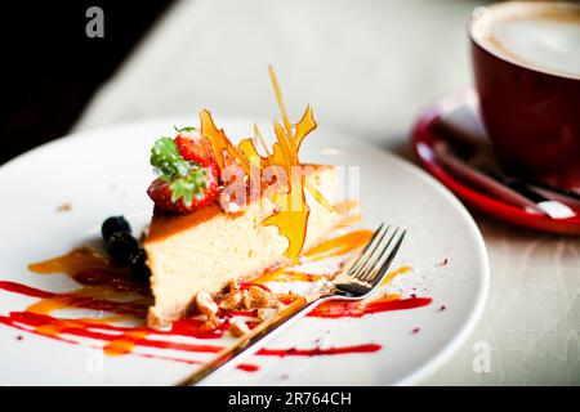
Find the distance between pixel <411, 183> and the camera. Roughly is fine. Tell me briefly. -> Pixel <411, 183> sits 53 centimeters from the camera.
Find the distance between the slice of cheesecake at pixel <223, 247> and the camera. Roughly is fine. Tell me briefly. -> The slice of cheesecake at pixel <223, 247> sits 48 centimeters from the camera.
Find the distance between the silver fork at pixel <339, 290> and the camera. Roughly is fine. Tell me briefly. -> The silver fork at pixel <339, 290> sits 46 centimeters from the camera.
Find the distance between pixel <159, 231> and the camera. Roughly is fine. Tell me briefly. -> Pixel <159, 231> sits 46 centimeters from the camera.
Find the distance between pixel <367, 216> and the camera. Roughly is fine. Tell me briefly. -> Pixel <367, 216> sits 52 centimeters from the camera.
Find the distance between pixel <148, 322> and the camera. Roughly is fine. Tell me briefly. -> Pixel <148, 322> sits 44 centimeters from the camera.
